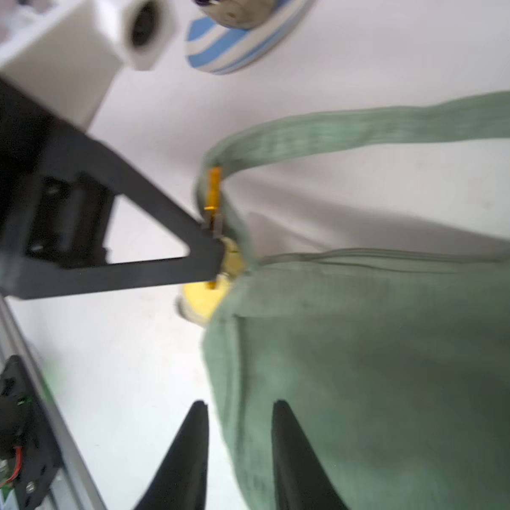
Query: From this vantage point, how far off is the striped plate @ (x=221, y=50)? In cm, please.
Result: 36.3
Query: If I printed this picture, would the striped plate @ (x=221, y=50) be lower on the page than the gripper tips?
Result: no
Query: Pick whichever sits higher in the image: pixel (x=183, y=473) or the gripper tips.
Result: the gripper tips
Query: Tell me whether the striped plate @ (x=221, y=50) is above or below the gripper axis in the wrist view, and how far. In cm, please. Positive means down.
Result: -13.9
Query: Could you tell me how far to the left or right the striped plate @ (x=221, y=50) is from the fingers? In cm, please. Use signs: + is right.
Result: -2.5
